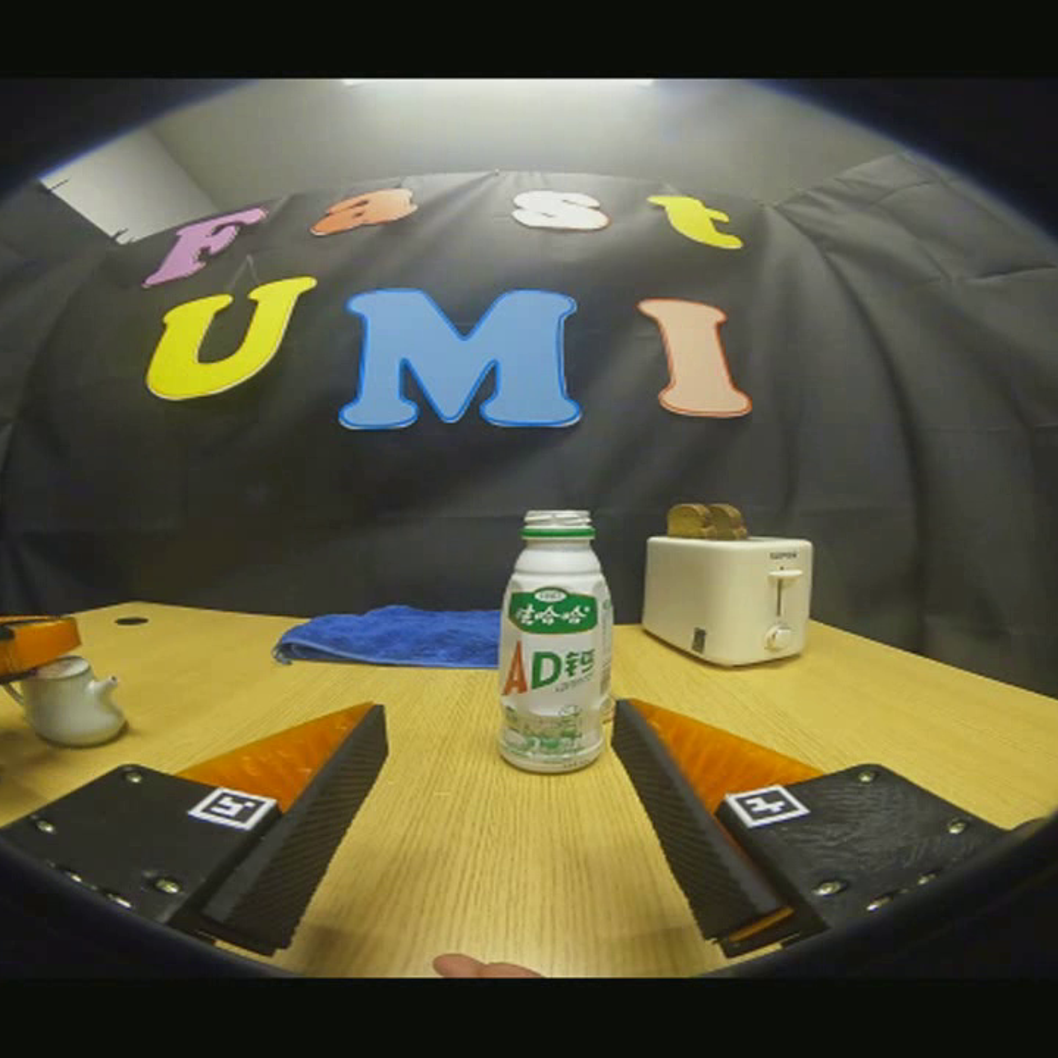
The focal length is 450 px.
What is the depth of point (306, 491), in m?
0.618
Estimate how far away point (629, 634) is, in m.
0.587
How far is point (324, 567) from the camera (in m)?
0.635
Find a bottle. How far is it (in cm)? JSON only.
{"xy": [559, 604], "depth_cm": 22.6}
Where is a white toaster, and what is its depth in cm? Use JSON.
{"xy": [728, 585], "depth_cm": 40.3}
